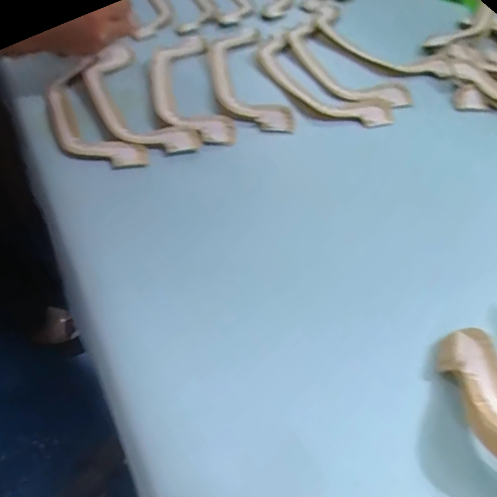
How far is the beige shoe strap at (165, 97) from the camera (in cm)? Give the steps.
Opposite edges: (189, 37), (228, 144)
Actual size ~ 14.7 cm
Size in pixels = sqrt((228 - 189)**2 + (144 - 37)**2) = 114 px
Focal length ~ 450 px
Distance from the camera = focal length * actual size / size in pixels = 450 * 14.7 / 114 = 58.0 cm
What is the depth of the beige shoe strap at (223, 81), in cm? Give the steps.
Opposite edges: (246, 30), (288, 133)
Actual size ~ 15.1 cm
Size in pixels = sqrt((288 - 246)**2 + (133 - 30)**2) = 111 px
Distance from the camera = focal length * actual size / size in pixels = 450 * 15.1 / 111 = 61.2 cm
